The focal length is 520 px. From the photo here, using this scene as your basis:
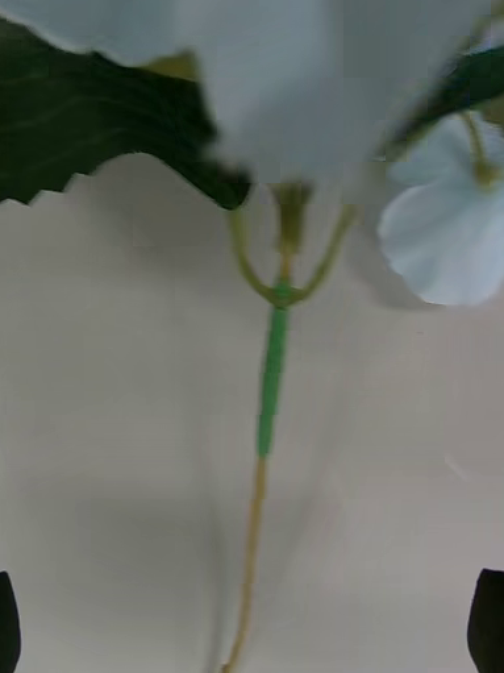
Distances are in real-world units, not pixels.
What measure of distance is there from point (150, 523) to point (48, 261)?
0.10 meters

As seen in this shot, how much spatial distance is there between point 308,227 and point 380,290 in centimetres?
2.7

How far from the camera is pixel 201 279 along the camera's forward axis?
160 millimetres

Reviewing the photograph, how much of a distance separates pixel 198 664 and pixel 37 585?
0.07m

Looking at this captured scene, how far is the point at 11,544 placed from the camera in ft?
0.70

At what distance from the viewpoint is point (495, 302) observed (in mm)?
143

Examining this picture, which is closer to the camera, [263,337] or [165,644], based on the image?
[263,337]

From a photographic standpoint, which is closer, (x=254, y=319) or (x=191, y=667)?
(x=254, y=319)

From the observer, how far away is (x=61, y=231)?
0.17 meters

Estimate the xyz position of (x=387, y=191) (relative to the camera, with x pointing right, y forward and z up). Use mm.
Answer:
(37, 141, 39)

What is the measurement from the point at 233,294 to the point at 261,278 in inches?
0.40

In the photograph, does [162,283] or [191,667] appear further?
[191,667]

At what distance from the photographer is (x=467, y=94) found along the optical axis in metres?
0.12

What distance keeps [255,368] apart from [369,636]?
0.11 meters

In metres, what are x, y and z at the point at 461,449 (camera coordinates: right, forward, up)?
(0.063, 0.158, -0.034)

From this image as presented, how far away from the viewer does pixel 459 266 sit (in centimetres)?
14.2

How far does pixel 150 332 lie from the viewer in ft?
0.55

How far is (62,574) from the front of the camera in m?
0.21

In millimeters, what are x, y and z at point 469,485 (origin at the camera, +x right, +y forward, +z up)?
(66, 160, -45)

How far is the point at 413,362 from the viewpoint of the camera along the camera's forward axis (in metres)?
0.15

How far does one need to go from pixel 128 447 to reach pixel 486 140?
0.481 ft
